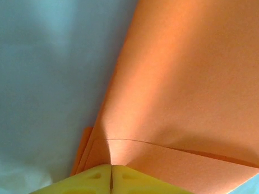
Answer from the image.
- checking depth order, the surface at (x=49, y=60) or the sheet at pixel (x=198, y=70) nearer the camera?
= surface at (x=49, y=60)
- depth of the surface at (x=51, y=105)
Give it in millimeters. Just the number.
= 77
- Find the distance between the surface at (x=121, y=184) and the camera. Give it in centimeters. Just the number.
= 7.2
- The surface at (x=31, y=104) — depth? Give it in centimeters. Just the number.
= 7.5
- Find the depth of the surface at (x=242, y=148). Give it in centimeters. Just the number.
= 12.2
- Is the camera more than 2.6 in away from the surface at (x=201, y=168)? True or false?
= True
